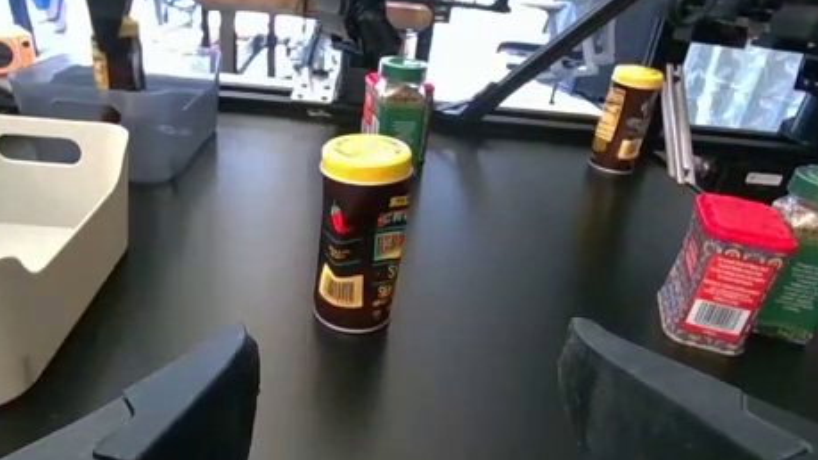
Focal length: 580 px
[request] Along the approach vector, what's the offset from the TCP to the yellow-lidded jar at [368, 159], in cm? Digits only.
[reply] 21.5
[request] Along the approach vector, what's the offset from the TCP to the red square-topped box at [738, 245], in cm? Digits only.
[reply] 21.7
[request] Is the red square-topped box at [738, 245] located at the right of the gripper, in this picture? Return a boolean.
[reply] true
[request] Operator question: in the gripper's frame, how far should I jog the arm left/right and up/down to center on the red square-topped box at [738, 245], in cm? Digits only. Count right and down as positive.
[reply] 21.1, 5.4
